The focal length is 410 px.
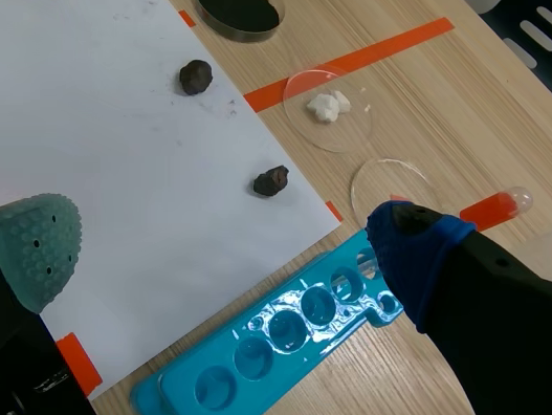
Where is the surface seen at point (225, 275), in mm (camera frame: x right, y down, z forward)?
(-35, 47, 284)

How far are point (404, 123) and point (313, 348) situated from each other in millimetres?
270

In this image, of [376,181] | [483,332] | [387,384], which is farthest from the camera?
[376,181]

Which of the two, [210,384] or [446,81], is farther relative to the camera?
[446,81]

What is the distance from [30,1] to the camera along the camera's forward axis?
31.8 cm

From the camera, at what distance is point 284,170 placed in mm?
311

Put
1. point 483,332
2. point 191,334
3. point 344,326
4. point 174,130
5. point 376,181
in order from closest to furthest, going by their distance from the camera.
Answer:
point 483,332, point 344,326, point 191,334, point 174,130, point 376,181

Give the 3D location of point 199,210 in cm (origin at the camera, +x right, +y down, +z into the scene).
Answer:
(-5.6, 0.2, 29.7)

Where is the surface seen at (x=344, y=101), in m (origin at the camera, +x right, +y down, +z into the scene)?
(0.062, -0.098, 0.378)

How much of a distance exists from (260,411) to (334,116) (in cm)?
25.3

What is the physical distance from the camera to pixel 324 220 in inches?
13.06

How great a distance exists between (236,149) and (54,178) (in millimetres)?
134

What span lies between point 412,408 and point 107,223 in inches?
9.77

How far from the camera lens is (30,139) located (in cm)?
27.4

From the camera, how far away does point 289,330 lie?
225mm

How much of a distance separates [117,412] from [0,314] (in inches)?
6.84

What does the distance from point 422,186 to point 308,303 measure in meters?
0.21

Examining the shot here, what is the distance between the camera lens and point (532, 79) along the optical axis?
0.54 metres

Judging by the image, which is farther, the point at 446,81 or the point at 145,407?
the point at 446,81

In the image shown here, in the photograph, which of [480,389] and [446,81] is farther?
[446,81]

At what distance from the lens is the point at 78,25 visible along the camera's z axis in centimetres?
32.4

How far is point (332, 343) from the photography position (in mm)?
230

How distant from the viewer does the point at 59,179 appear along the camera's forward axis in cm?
27.0
